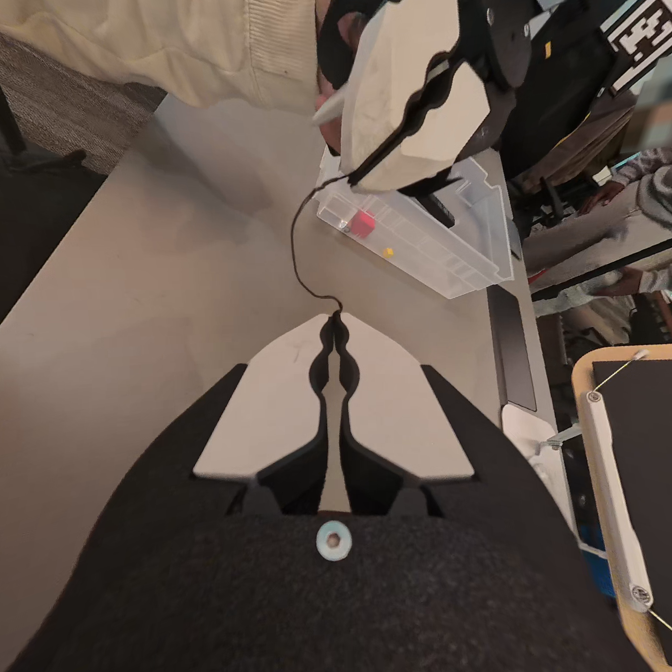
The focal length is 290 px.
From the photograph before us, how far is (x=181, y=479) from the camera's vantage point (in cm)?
6.2

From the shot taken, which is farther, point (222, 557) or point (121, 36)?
point (121, 36)

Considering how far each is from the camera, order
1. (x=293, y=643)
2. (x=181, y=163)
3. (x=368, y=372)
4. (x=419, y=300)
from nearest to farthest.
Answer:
(x=293, y=643)
(x=368, y=372)
(x=181, y=163)
(x=419, y=300)

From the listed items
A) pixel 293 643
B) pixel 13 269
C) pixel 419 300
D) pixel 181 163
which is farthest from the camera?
pixel 419 300

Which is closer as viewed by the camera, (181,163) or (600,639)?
(600,639)

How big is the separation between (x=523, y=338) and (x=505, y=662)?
2.195ft

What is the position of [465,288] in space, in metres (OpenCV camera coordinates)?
(0.206, -0.075, 0.458)

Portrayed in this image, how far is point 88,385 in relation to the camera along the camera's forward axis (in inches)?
8.29

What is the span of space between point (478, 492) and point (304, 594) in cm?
3.9

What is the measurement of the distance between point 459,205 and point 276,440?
0.600 metres

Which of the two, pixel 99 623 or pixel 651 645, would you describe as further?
pixel 651 645

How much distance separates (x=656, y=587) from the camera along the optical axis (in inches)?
10.49

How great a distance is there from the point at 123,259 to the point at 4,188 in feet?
0.478

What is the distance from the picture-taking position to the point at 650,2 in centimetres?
112.1

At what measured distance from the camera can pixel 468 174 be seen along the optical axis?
49.8cm

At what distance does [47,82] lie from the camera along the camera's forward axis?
0.925m

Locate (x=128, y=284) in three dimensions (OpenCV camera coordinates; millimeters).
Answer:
(-173, -43, 245)

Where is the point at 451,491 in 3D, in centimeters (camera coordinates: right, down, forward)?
(2.4, 3.2, 6.0)

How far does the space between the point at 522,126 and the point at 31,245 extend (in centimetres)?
167.3

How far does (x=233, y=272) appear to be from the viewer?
0.300 meters

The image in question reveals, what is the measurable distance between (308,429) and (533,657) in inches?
2.04

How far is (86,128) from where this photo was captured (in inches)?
37.31

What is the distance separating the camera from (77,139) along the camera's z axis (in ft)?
3.031
